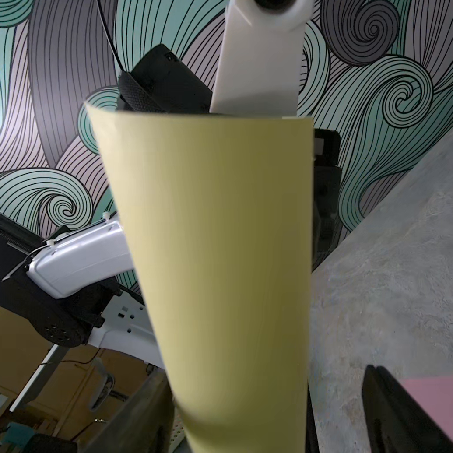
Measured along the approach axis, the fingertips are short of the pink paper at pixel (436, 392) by 15.9 cm.
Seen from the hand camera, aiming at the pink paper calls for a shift down.
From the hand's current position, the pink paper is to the right.
